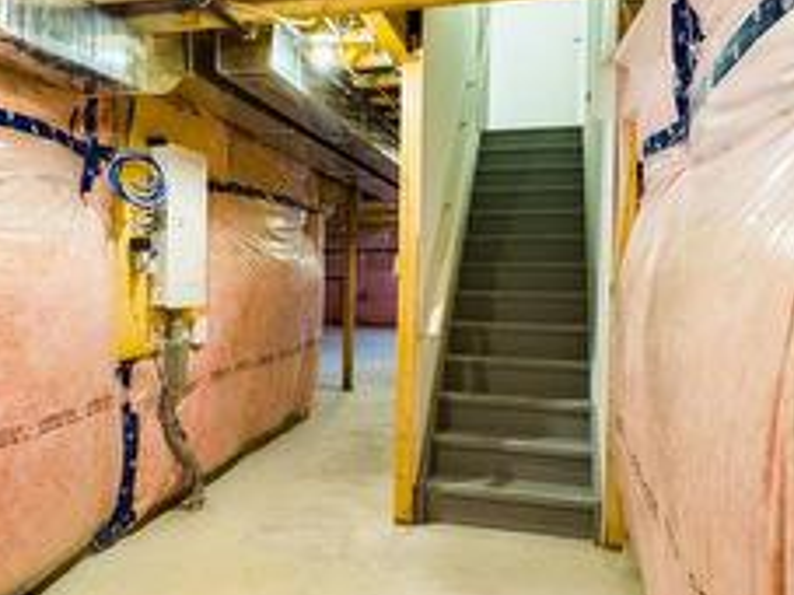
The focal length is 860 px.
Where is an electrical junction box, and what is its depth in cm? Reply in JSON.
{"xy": [180, 229], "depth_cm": 410.9}
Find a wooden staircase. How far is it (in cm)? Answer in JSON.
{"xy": [519, 348], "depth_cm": 489.7}
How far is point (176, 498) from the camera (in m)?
4.37
